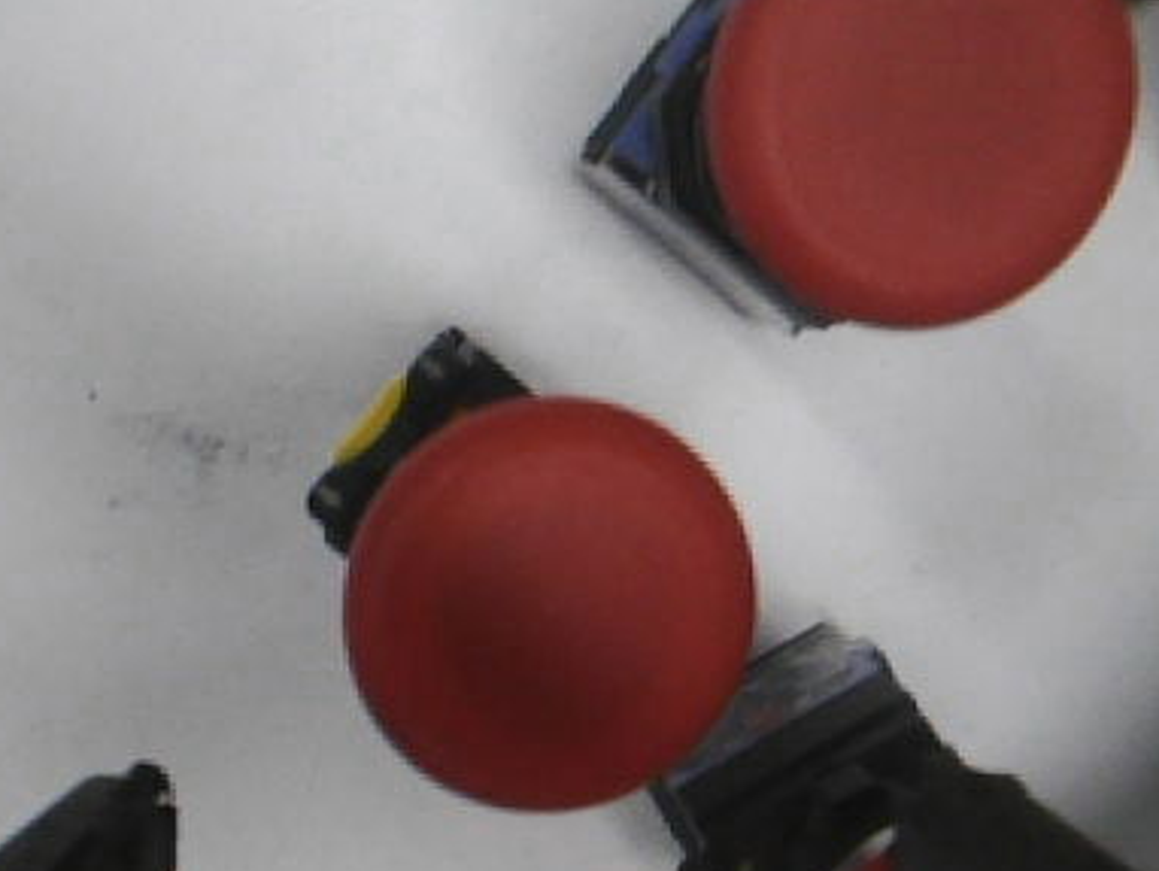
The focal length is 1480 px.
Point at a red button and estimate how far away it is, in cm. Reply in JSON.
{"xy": [920, 83], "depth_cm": 13.0}
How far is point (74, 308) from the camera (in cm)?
19.7
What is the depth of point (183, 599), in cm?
20.6
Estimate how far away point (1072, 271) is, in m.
0.22
